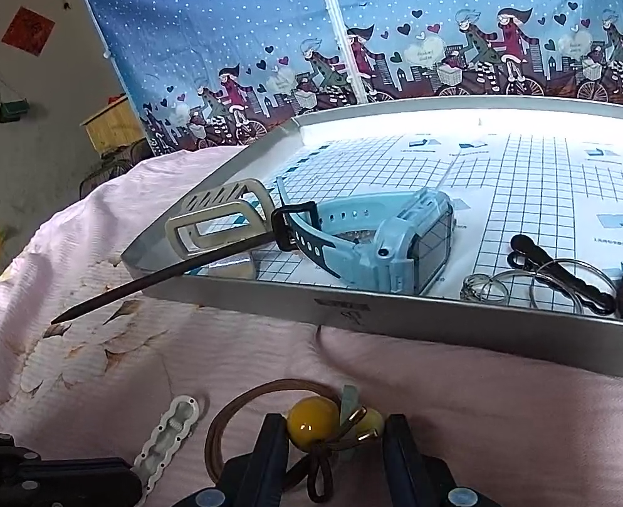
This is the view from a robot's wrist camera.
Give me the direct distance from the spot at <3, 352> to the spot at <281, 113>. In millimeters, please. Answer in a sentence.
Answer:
A string stretched from the spot at <3, 352> to the spot at <281, 113> would measure 921 mm.
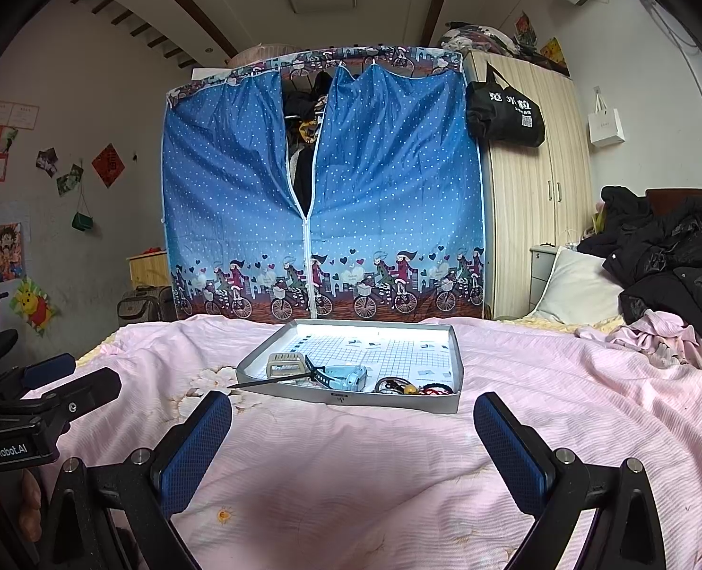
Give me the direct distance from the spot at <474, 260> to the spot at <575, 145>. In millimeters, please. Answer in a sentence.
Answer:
A string stretched from the spot at <474, 260> to the spot at <575, 145> would measure 952 mm.
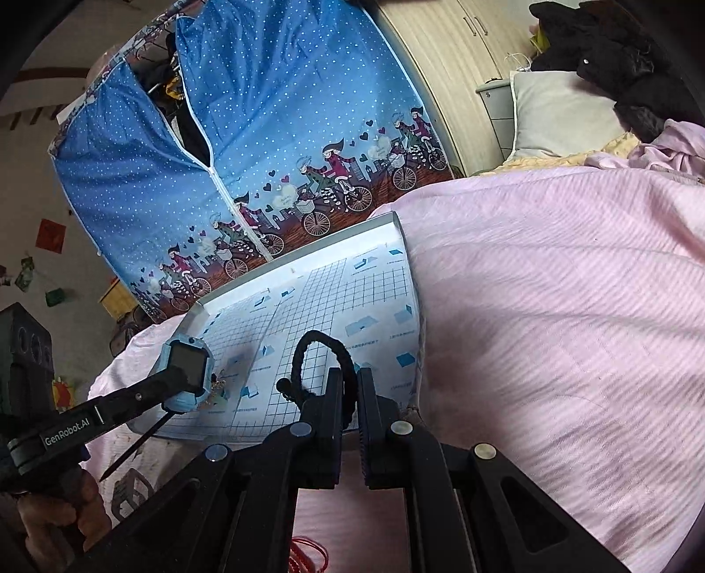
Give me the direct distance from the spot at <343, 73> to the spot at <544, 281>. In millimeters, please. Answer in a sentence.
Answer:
A string stretched from the spot at <343, 73> to the spot at <544, 281> would measure 909 mm.
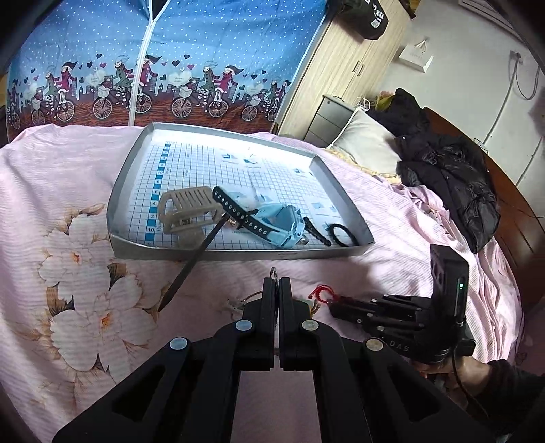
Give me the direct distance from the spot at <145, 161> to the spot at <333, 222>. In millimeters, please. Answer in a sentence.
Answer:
A string stretched from the spot at <145, 161> to the spot at <333, 222> would measure 320 mm.
